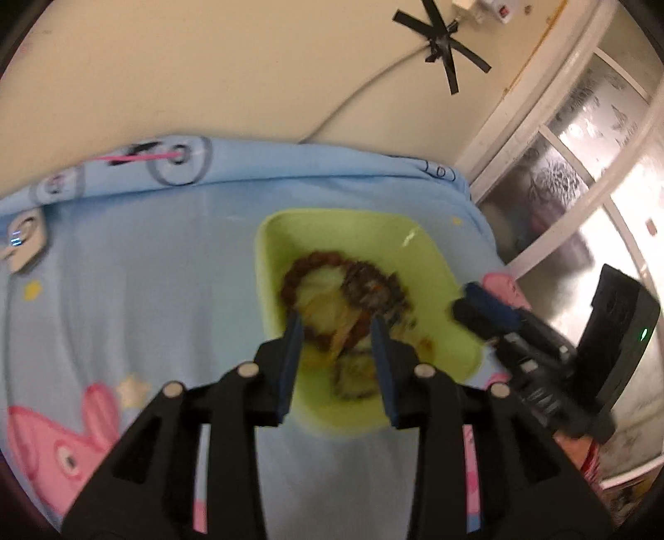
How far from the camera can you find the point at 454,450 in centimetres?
4.5

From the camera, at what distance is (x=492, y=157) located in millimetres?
469

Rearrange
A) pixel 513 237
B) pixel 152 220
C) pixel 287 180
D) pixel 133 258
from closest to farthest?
pixel 133 258
pixel 152 220
pixel 287 180
pixel 513 237

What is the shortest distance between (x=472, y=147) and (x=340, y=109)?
1.153 feet

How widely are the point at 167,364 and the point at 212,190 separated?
0.602ft

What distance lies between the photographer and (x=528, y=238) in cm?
45.0

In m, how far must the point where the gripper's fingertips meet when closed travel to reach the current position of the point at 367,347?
0.090

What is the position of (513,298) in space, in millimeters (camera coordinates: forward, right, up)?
(349, 295, -57)

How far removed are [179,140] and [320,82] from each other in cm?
17.2

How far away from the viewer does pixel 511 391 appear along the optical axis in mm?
60

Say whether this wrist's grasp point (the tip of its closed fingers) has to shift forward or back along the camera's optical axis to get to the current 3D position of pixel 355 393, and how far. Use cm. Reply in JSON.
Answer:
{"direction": "forward", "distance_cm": 5.5}

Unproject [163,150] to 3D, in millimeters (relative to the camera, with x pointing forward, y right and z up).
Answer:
(200, -176, 115)

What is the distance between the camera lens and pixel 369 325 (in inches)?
8.37

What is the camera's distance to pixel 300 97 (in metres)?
0.254

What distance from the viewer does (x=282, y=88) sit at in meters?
0.234

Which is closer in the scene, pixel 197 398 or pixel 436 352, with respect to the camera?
pixel 197 398

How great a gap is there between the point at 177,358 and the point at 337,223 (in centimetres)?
17.6

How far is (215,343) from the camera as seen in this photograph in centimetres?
17.2

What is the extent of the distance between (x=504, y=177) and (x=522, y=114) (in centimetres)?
16.1

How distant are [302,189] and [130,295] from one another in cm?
22.6

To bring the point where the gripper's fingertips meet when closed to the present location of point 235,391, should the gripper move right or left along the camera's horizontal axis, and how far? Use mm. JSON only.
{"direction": "left", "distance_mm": 30}

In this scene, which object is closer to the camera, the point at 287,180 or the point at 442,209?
the point at 287,180

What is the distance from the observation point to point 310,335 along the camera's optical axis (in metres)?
0.191

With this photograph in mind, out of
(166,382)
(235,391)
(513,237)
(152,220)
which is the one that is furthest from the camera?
(513,237)

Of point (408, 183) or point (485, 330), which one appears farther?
point (408, 183)

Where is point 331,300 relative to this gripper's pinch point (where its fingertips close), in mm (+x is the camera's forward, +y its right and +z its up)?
(87, -3, 3)

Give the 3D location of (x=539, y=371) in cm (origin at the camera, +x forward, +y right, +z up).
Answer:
(10.2, 11.7, -6.2)
